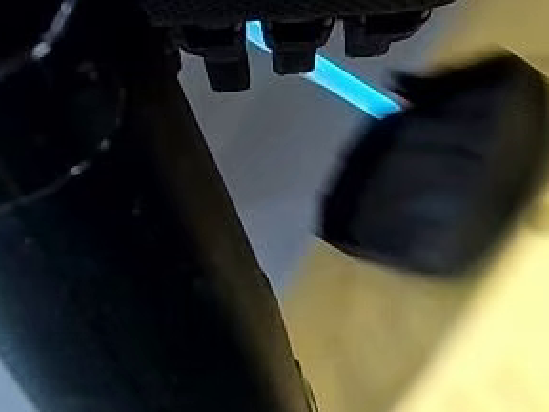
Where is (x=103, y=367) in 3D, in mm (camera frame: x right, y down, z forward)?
(-21, 20, 69)

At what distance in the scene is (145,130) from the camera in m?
0.060

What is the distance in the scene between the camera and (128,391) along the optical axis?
7.2 centimetres

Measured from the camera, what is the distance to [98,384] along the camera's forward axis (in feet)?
0.230

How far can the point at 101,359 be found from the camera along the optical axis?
0.068 metres

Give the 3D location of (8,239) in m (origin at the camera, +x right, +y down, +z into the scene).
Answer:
(-0.027, 0.003, 0.058)

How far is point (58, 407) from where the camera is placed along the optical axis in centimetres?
7.3

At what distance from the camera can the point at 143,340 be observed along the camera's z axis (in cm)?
6.8

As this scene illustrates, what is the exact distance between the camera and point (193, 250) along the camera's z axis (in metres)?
0.068

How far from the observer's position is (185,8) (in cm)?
7.1

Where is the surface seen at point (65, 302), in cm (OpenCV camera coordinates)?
(-2.3, 1.1, 6.3)

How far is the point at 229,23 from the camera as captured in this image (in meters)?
0.075
